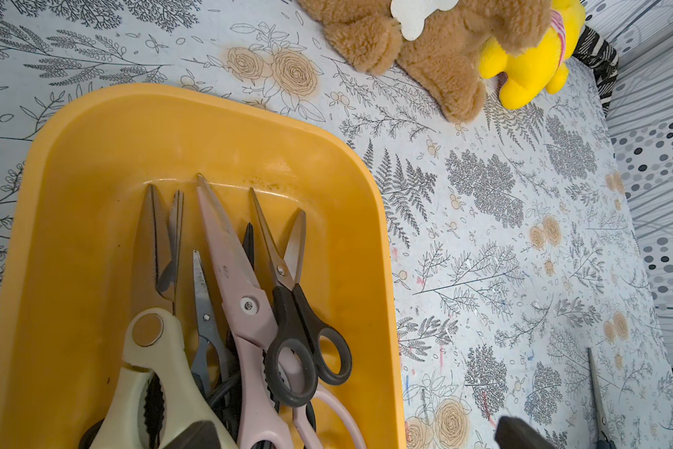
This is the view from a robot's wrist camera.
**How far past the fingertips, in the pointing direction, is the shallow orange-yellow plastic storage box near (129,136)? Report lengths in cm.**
Roughly 9.9 cm.

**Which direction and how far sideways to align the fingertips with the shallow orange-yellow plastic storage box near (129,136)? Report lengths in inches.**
About 4.4 in left.

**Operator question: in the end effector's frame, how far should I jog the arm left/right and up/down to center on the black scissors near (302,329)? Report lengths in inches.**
The alignment correction needed for the black scissors near (302,329) in the tool frame is 1.2 in left and 1.2 in down.

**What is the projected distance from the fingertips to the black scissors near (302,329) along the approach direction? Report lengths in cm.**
Close to 8.6 cm.

